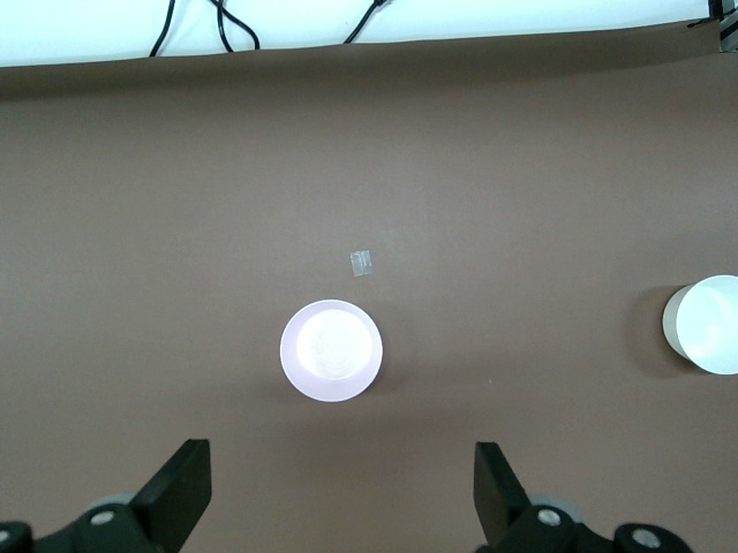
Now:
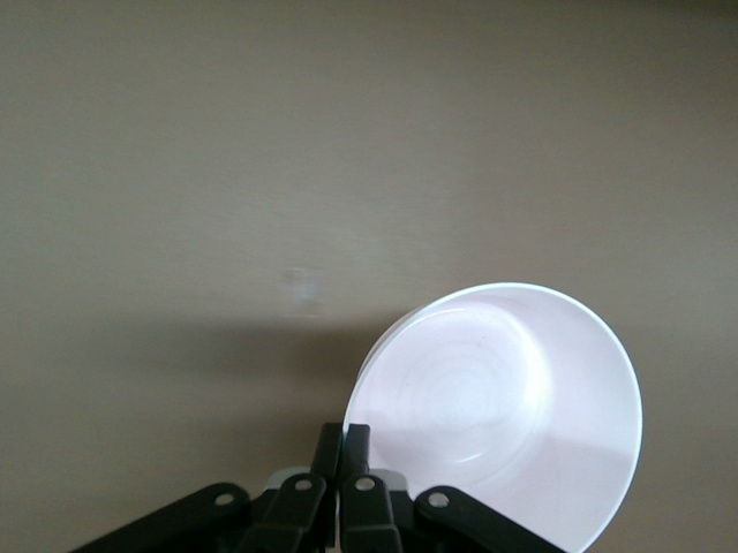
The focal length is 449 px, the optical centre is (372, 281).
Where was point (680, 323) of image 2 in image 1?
[562, 240]
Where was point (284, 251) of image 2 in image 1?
[351, 241]
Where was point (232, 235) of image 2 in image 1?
[326, 238]
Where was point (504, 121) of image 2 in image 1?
[447, 156]
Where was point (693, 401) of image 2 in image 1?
[577, 280]
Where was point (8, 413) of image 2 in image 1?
[240, 338]
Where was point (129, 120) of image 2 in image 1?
[269, 194]
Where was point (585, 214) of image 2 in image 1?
[499, 194]
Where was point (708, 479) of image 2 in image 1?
[593, 320]
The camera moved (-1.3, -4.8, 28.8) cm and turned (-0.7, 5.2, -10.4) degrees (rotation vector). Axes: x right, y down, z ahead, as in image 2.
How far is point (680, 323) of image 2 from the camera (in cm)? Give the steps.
Same point in image 1: (562, 240)
Lens distortion: small
Without the rotation = (562, 240) rotated by (0.7, -5.2, 10.4) degrees = (520, 266)
Parallax in x = 520 - 680 = -160 px
Pixels from centre = 520 - 372 = 148 px
Depth = (focal length × move right - pixels from centre × move ahead) / parallax = (449 × (-1.3) - 148 × 28.8) / (-160) = (-583.7 - 4262.4) / (-160) = -4846.1 / (-160) = 30.3 cm
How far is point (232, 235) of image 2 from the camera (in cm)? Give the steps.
Same point in image 1: (326, 238)
Lens distortion: small
Without the rotation = (326, 238) rotated by (0.7, -5.2, 10.4) degrees = (294, 220)
Parallax in x = 294 - 232 = 62 px
Pixels from centre = 294 - 372 = -78 px
Depth = (focal length × move right - pixels from centre × move ahead) / parallax = (449 × (-1.3) - (-78) × 28.8) / 62 = (-583.7 - (-2246.4)) / 62 = 1662.7 / 62 = 26.8 cm
